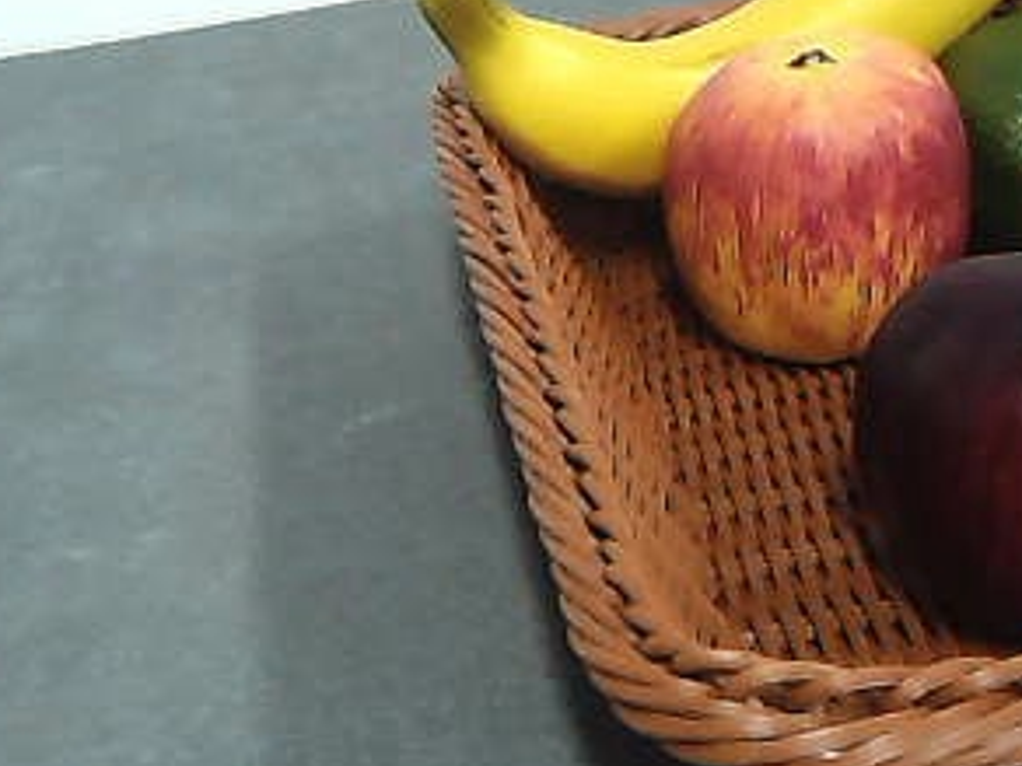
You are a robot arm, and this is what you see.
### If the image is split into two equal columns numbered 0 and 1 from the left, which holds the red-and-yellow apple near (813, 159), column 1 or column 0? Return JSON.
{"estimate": "column 1"}

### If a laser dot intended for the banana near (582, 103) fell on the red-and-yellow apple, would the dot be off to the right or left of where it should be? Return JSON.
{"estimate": "right"}

